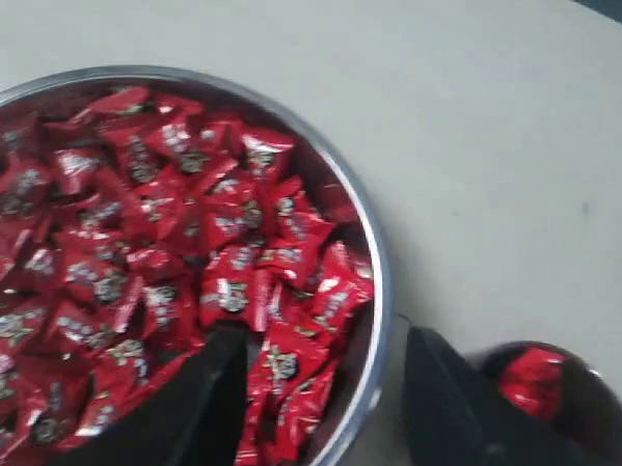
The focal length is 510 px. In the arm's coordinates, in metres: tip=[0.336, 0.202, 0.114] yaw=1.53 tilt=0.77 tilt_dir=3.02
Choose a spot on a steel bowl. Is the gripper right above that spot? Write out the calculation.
Steel bowl: pixel (330, 182)
Going straight down, the gripper lands at: (303, 401)
Error right in the picture ≈ 0.011 m
Error up in the picture ≈ 0.108 m
Picture right, in the arm's axes = (cos(yaw), sin(yaw)) = (cos(1.53), sin(1.53)) = (0.041, 0.999)
Picture up, in the arm's axes = (-sin(yaw), cos(yaw)) = (-0.999, 0.041)
Move = error right × picture right + error up × picture up = 0.011 × (0.041, 0.999) + 0.108 × (-0.999, 0.041) = (-0.107, 0.015) m
Target = tip + move = (0.336, 0.202) + (-0.107, 0.015) = (0.229, 0.217) m
Distance to move = √((-0.107)² + 0.015²) = 0.108 m
Lined up (within 0.02 m)? 0.108 ≥ 0.02, so no
